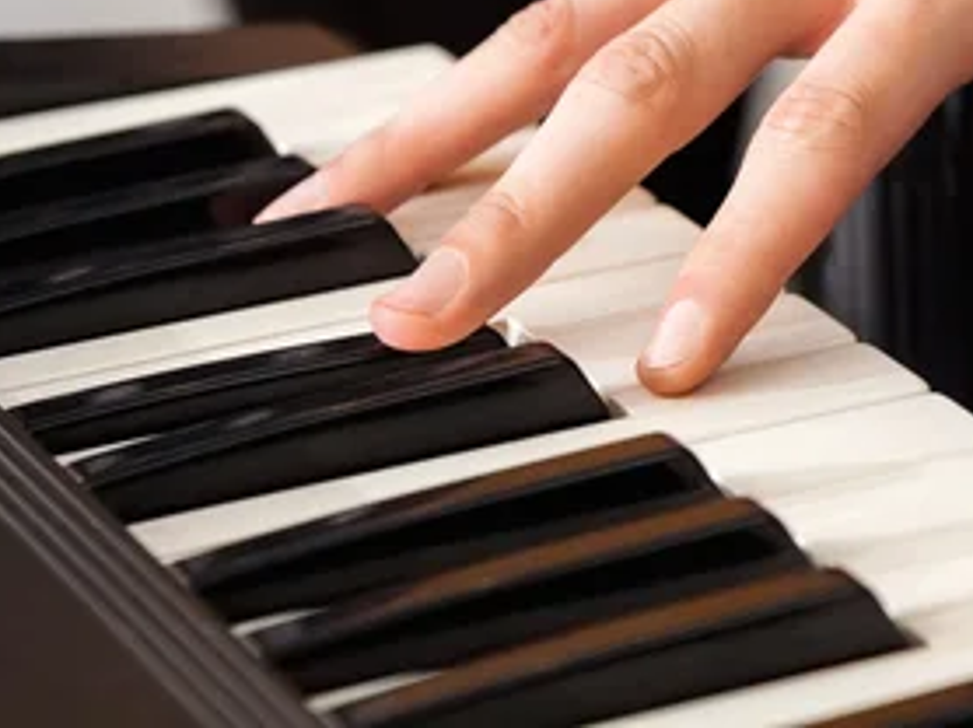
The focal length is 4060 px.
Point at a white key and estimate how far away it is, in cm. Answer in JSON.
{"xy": [684, 421], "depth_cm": 65.7}
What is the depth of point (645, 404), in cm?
66.5
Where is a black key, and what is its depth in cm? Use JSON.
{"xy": [446, 526], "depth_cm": 62.4}
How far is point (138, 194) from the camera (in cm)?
73.7
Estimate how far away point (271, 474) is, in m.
0.64
